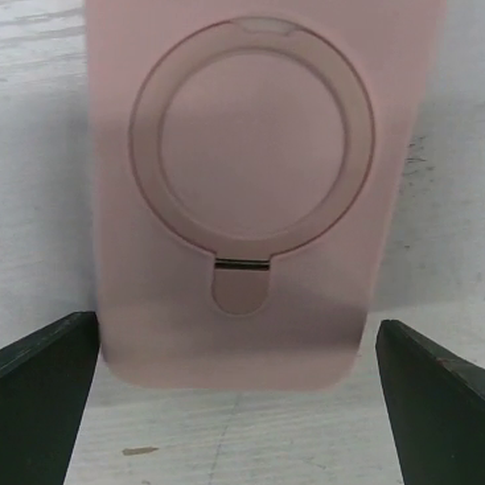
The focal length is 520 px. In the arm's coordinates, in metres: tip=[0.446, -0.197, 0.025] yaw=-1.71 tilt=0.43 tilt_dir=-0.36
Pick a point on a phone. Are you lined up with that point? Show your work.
Phone: at (258, 70)
Spot straight below the gripper: (236, 327)
Error right in the image ≈ 0.005 m
Error up in the image ≈ 0.069 m
Image right, in the arm's axes = (cos(yaw), sin(yaw)) = (cos(-1.71), sin(-1.71)) = (-0.139, -0.990)
Image up, in the arm's axes = (-sin(yaw), cos(yaw)) = (0.990, -0.139)
Move = error right × image right + error up × image up = 0.005 × (-0.139, -0.990) + 0.069 × (0.990, -0.139) = (0.068, -0.015) m
Target = tip + move = (0.446, -0.197) + (0.068, -0.015) = (0.514, -0.212) m
Distance to move = √(0.068² + (-0.015)²) = 0.070 m
Lined up (within 0.02 m)? 0.070 ≥ 0.02, so no
